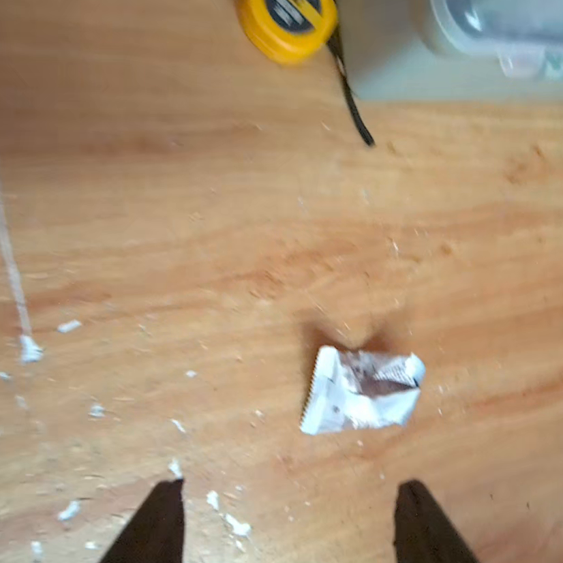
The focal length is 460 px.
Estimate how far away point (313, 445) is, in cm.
28.6
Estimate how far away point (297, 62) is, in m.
0.303
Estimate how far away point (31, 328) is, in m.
0.230
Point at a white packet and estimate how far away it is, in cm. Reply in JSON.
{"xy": [364, 393], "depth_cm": 26.9}
